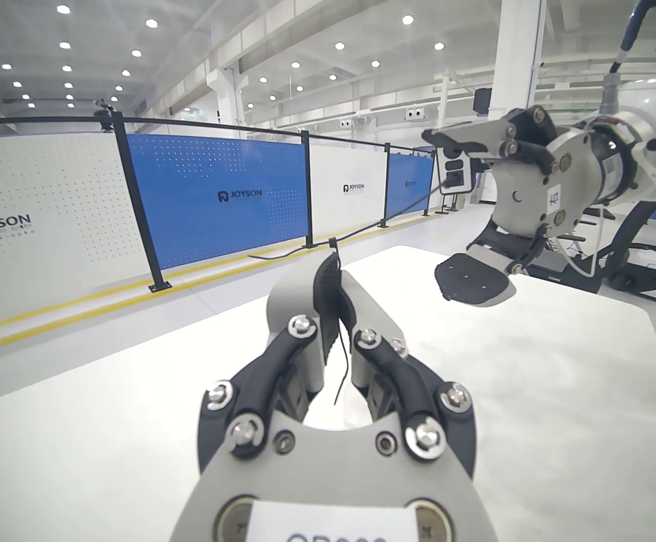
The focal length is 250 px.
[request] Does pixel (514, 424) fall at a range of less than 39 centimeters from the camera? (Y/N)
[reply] Y.
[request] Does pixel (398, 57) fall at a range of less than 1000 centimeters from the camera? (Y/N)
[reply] Y.
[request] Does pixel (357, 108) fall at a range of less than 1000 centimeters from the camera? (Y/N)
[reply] Y.
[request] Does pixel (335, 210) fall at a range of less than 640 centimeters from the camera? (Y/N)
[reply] Y.
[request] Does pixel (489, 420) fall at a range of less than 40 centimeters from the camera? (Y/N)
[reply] Y.
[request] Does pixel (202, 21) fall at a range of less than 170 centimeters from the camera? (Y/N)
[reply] N.
